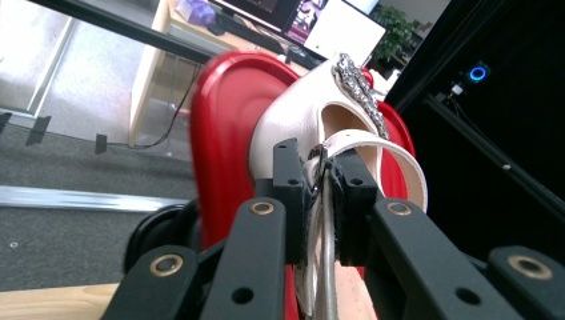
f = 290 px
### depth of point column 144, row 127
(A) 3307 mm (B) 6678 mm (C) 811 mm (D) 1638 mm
(D)

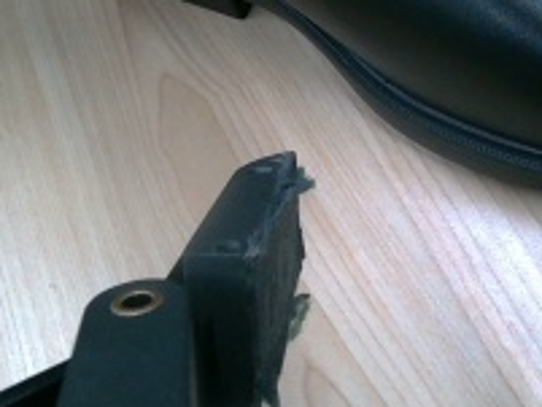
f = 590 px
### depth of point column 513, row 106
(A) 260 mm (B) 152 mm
(B)

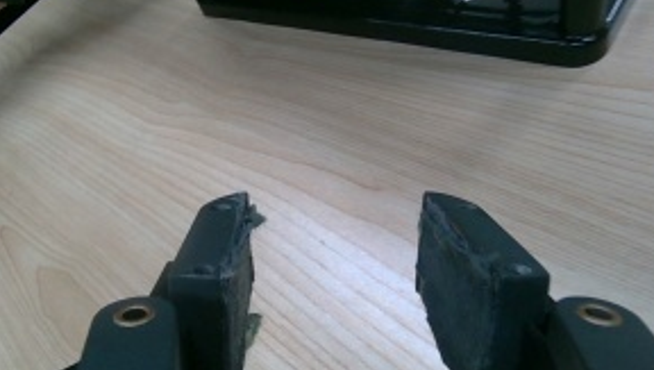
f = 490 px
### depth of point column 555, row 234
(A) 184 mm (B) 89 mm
(A)

